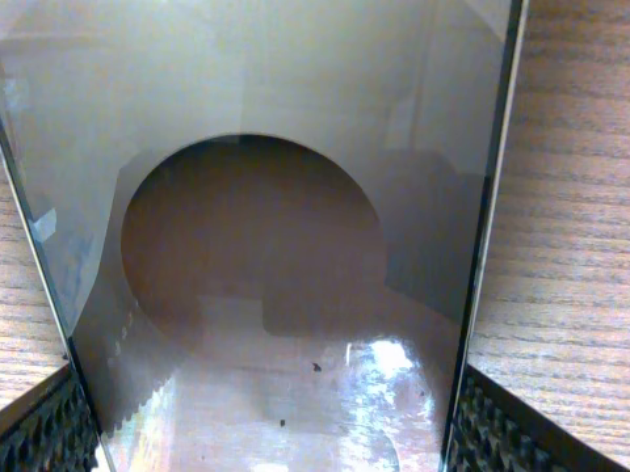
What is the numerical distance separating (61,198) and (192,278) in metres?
0.028

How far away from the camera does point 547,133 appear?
0.250 ft

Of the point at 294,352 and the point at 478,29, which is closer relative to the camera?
the point at 478,29

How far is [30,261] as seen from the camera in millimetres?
82

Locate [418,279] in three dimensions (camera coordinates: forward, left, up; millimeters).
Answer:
(84, -20, -8)

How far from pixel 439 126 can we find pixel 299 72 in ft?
0.082

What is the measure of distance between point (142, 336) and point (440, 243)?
0.062 metres

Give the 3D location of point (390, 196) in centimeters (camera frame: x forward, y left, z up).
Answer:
(7.7, -1.3, 0.7)

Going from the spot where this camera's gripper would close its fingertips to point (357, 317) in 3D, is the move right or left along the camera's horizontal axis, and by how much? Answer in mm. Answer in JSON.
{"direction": "right", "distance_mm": 17}

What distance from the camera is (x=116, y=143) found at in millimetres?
71

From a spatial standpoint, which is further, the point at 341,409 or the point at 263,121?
the point at 341,409

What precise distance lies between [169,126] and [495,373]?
8.6cm

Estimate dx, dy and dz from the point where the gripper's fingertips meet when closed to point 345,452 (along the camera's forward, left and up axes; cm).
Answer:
(0.5, -1.5, -1.7)

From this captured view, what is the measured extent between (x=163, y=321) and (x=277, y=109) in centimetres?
4.8

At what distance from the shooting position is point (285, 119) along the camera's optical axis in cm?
7.1

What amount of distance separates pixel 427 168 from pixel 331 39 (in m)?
0.027

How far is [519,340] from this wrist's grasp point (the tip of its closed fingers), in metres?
0.053

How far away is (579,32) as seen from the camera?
0.229 feet

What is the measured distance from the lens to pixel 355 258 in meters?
0.081

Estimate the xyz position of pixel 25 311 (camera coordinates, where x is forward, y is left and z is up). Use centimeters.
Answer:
(8.7, 6.2, -1.6)

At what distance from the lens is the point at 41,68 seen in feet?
0.214

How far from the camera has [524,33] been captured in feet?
0.227

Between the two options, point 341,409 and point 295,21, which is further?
point 341,409

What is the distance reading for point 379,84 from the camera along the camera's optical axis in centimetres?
7.0
